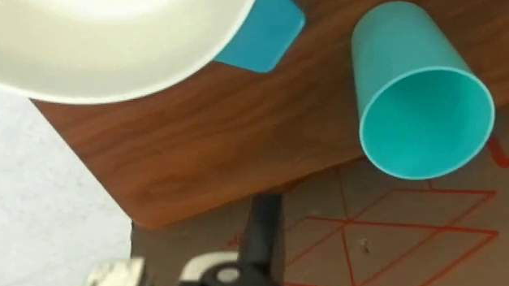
### Does a 9 cm opening suffice to grasp the blue cup across its width?
Yes.

